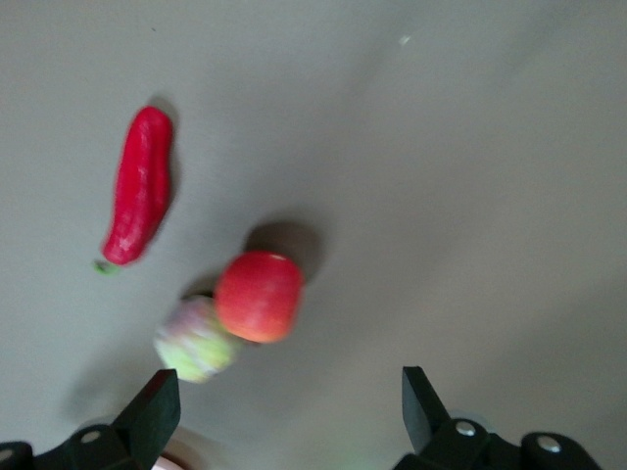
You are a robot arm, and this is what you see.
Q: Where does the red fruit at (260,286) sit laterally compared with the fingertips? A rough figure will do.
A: Approximately 0.03 m to the left.
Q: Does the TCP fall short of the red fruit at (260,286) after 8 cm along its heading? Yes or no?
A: yes
